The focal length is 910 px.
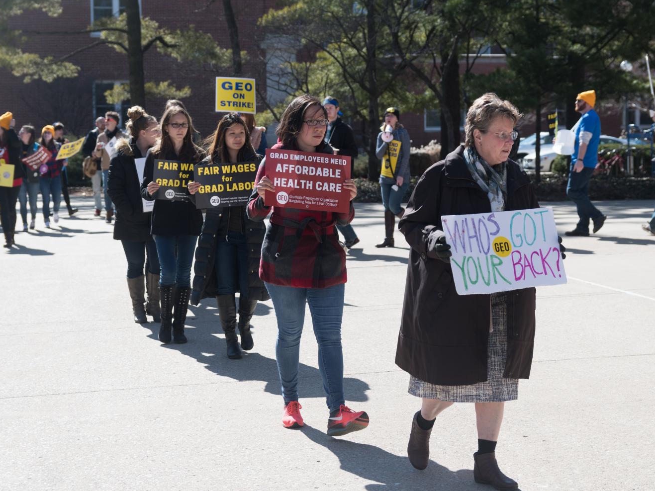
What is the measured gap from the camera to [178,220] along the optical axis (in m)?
7.25

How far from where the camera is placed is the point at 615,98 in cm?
2253

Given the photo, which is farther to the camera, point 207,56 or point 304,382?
point 207,56

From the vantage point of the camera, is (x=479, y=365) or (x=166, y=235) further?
(x=166, y=235)

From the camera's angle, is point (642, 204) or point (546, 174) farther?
point (546, 174)

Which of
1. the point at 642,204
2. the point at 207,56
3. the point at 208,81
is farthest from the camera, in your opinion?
the point at 208,81

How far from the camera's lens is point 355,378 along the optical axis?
6165 millimetres

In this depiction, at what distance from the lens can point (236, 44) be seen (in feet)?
79.7

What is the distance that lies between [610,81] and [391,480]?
19295 millimetres

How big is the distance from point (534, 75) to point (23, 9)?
14106 millimetres

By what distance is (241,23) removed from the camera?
3274 cm

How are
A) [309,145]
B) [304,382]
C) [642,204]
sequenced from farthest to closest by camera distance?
[642,204] → [304,382] → [309,145]

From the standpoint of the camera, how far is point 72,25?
36041mm

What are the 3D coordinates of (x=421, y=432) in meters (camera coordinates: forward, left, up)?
(4.38, -0.45, -0.90)

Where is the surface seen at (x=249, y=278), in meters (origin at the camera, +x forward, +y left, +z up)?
(6.67, 0.57, -0.24)

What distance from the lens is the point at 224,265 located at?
21.9ft

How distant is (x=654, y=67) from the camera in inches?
842

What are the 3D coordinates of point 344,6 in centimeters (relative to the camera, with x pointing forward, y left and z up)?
(2230, -43, 585)

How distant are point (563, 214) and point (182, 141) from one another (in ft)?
37.0

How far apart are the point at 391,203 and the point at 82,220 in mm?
7852

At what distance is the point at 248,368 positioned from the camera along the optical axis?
6570mm

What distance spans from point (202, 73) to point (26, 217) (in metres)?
13.3

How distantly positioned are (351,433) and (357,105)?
2060cm
